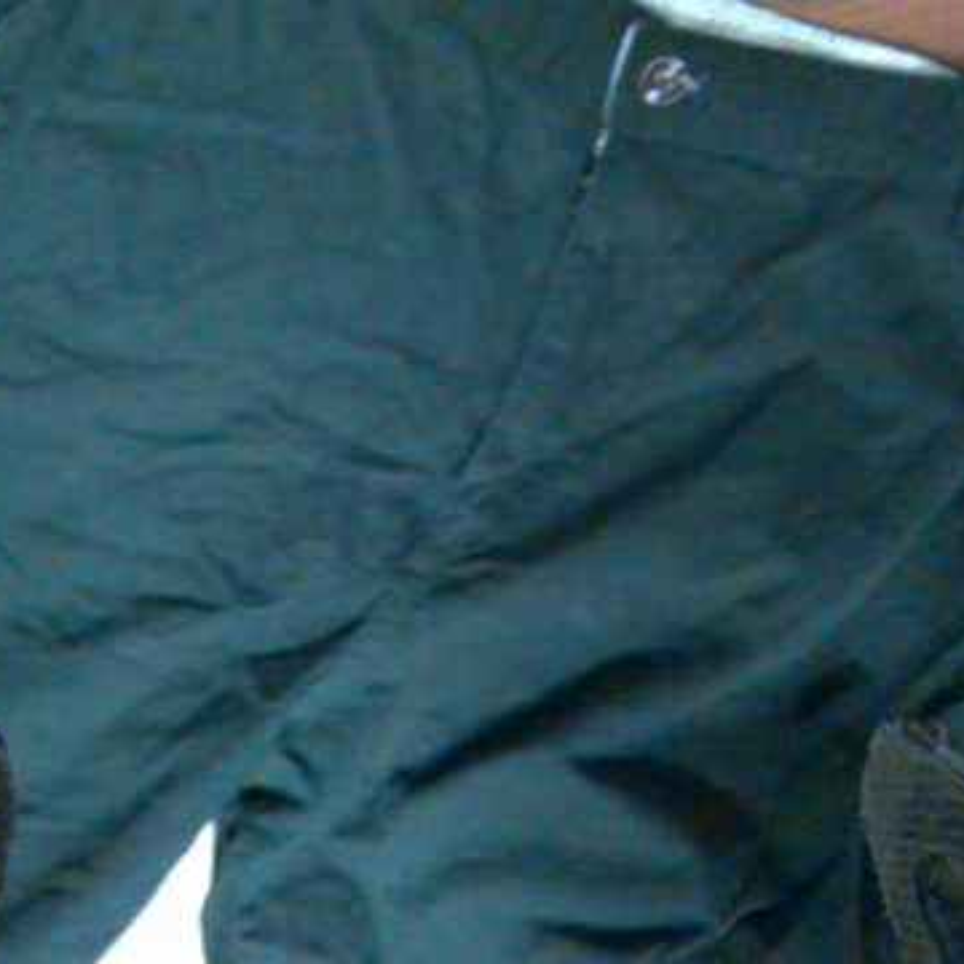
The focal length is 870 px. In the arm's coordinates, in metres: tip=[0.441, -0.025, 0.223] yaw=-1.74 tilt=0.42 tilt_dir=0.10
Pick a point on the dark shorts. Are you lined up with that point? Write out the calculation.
Dark shorts: pixel (432, 469)
Going straight down, the gripper lands at: (505, 559)
Offset right in the picture ≈ -0.027 m
Offset up in the picture ≈ 0.034 m
Picture right, in the arm's axes = (cos(yaw), sin(yaw)) = (cos(-1.74), sin(-1.74)) = (-0.168, -0.986)
Picture up, in the arm's axes = (-sin(yaw), cos(yaw)) = (0.986, -0.168)
Move = offset right · picture right + offset up · picture up = -0.027 · (-0.168, -0.986) + 0.034 · (0.986, -0.168) = (0.038, 0.021) m
Target = tip + move = (0.441, -0.025) + (0.038, 0.021) = (0.479, -0.004) m
Length of the move = √(0.038² + 0.021²) = 0.043 m
Lined up (within 0.02 m)? 0.043 ≥ 0.02, so no
